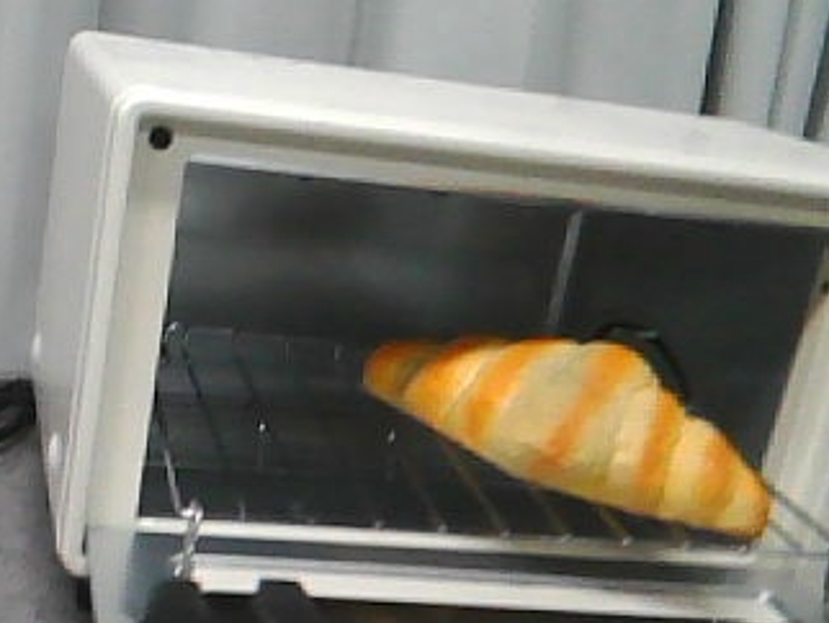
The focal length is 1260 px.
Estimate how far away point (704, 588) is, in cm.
49.8
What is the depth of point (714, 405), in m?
0.565
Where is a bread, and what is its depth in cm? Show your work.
Location: (577, 415)
Edges: (378, 353), (749, 466)
Size in pixels = sqrt((749 - 378)**2 + (466 - 353)**2) = 388 px
True size ~ 14.6 cm
Distance from the camera = focal length * true size / size in pixels = 1260 * 14.6 / 388 = 47.4 cm
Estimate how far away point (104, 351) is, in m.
0.434
